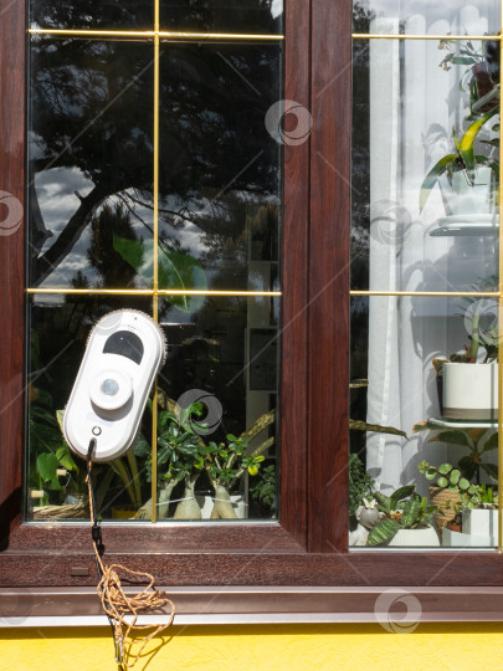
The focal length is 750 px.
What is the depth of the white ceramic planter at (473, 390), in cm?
213.1
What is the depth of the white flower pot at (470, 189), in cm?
215.4
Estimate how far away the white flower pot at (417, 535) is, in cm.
210.2
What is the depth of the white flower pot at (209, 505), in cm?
205.7
